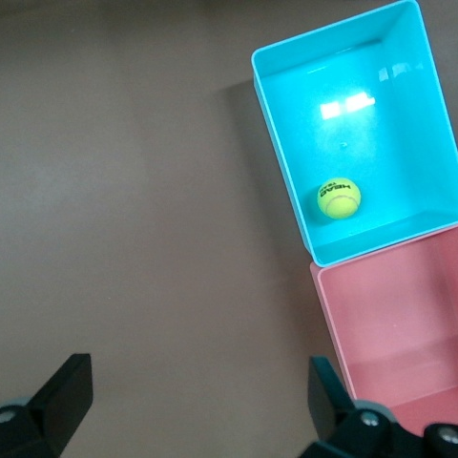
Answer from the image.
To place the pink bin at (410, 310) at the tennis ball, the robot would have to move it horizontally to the left in the image.
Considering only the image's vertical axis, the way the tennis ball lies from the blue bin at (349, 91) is down.
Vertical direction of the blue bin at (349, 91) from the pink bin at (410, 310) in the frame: up
